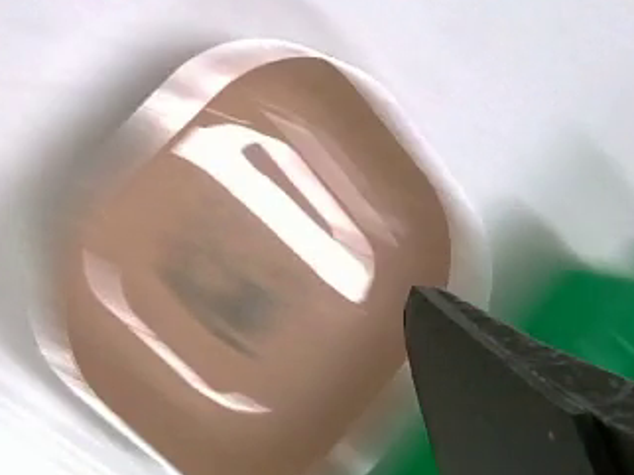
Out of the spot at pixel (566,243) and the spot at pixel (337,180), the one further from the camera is the spot at pixel (566,243).
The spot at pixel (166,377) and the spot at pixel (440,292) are 17.7cm apart.
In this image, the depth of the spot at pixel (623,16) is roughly 38.3cm.
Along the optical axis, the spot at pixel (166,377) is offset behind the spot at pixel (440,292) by 15.1cm.
